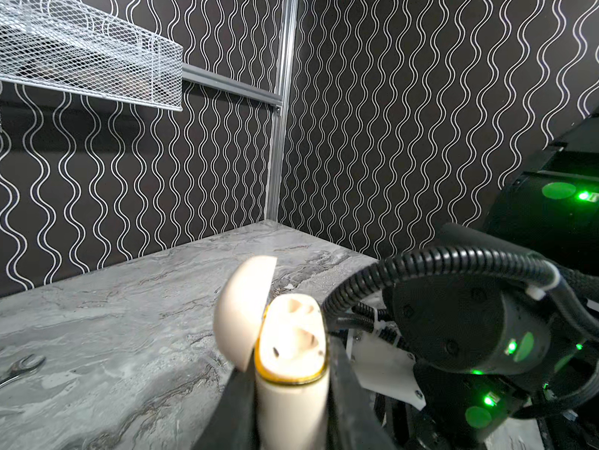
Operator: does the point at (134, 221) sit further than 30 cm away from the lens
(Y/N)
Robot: Y
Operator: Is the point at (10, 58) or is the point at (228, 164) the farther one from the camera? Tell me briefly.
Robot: The point at (228, 164), it's more distant.
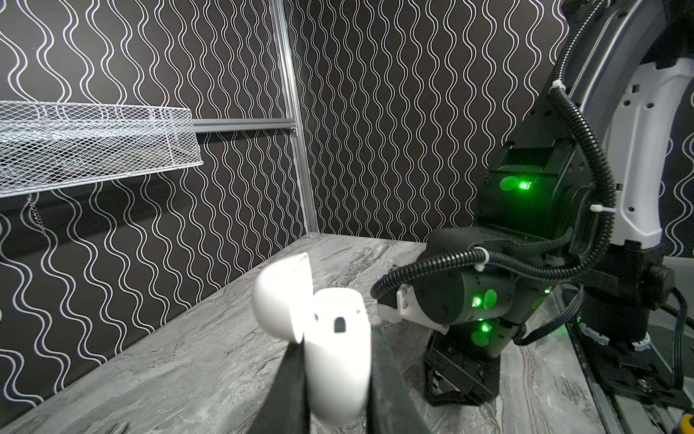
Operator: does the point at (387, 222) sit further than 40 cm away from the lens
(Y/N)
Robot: Y
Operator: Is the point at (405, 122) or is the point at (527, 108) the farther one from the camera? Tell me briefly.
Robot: The point at (405, 122), it's more distant.
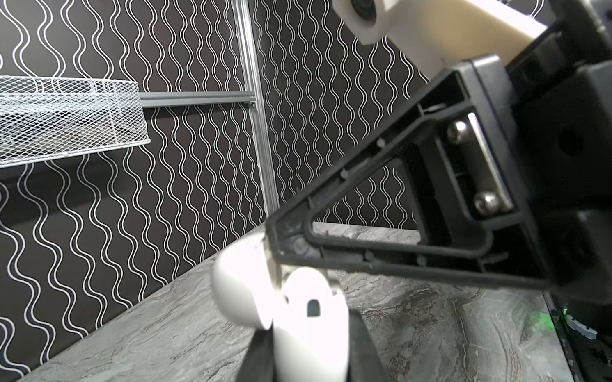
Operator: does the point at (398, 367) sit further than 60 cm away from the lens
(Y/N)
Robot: N
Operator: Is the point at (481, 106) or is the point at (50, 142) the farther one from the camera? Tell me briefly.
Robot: The point at (50, 142), it's more distant.
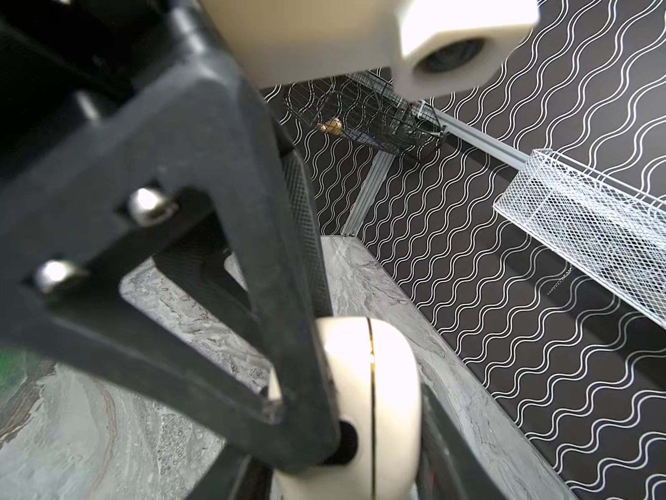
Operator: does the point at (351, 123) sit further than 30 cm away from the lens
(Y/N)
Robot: Y
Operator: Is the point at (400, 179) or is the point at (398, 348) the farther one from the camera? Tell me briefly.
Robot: The point at (400, 179), it's more distant.
